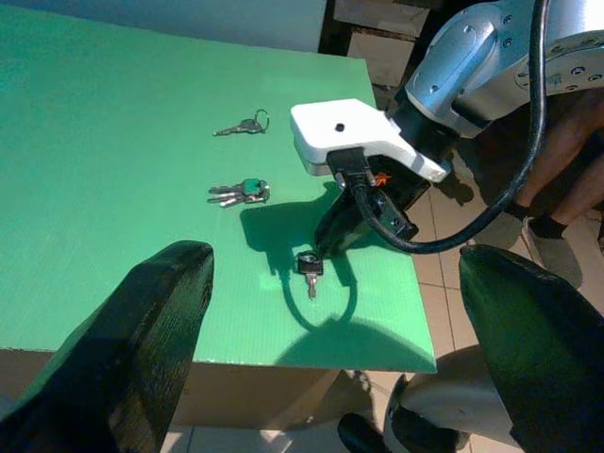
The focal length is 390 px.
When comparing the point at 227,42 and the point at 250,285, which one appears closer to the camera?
the point at 250,285

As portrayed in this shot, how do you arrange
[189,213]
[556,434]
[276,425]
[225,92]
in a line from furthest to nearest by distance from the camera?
[276,425], [225,92], [189,213], [556,434]

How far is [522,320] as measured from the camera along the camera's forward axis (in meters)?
0.08

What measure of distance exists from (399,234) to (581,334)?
17.8 centimetres

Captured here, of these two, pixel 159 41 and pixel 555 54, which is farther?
pixel 159 41

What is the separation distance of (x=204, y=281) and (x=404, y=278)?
0.26 m

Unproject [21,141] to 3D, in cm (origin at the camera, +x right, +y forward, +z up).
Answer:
(-26.0, 33.9, 8.4)

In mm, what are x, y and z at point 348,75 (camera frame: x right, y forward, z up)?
(58, 533, 223)

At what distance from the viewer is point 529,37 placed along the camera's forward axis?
0.611 ft

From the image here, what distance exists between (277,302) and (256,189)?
11.3cm

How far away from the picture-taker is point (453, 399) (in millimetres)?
388

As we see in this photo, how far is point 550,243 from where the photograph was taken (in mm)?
1210

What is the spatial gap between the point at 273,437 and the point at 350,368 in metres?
0.55

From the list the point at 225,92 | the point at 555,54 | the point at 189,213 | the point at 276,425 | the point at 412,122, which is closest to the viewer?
the point at 555,54

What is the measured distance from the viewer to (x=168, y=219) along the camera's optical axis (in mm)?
314

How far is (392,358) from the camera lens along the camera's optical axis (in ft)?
0.91

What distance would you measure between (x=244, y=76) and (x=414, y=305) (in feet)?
1.15

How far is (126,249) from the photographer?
0.29 metres

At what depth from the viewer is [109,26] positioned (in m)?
0.50

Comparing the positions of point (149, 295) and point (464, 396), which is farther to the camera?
point (464, 396)

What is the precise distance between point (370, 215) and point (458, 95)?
9.2 cm

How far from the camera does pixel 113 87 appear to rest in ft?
1.37

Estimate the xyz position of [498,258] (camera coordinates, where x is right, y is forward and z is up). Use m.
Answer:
(0.045, 0.088, -0.006)
